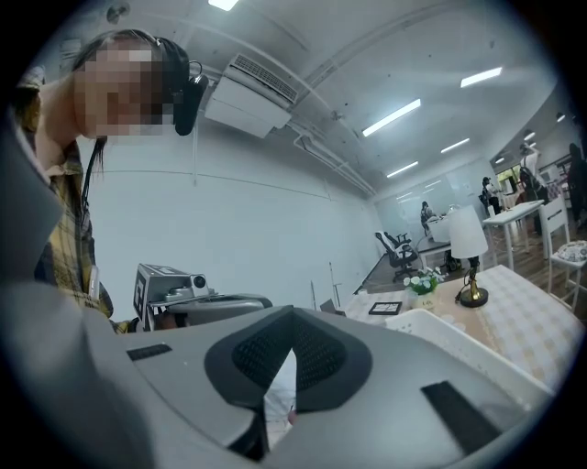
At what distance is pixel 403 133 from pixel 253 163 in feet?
13.562

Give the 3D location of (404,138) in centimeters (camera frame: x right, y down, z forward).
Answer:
(326.5, -275.6, 293.8)

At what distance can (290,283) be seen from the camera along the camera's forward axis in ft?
4.928

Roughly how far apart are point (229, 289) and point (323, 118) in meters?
3.144

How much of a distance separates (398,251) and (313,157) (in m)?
2.772

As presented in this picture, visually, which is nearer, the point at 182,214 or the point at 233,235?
the point at 182,214

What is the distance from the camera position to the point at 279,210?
1742 mm

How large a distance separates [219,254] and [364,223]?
3.895 meters

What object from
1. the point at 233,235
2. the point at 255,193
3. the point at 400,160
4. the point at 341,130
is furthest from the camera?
the point at 400,160

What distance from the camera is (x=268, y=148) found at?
6.497 ft

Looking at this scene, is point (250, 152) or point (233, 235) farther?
point (250, 152)

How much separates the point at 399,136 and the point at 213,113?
176.17 inches

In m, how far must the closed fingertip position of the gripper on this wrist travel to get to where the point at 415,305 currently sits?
0.687

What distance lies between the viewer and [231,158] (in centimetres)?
146.2

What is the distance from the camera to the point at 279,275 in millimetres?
1442

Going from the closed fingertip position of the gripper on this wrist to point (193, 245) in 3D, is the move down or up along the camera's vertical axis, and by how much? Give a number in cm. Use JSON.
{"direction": "down", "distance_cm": 5.7}

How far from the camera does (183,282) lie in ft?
0.484

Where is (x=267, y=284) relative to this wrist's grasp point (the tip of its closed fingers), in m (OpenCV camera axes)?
(-0.256, 0.468, 1.211)

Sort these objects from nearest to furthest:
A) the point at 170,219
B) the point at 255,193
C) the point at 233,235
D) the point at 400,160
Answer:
the point at 170,219 < the point at 233,235 < the point at 255,193 < the point at 400,160

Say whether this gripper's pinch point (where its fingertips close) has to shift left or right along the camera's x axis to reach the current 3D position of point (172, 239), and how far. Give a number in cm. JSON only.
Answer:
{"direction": "left", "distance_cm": 92.8}

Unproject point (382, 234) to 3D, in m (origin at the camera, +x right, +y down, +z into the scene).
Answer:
(1.826, 0.036, 2.583)

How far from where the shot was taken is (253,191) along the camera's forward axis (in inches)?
60.86

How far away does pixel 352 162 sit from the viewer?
3872 mm

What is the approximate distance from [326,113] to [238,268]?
9.719 ft

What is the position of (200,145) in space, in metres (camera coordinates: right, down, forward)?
(-1.038, -0.972, 1.215)

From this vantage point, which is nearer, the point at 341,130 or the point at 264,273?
the point at 264,273

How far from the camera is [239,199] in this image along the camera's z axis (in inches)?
54.98
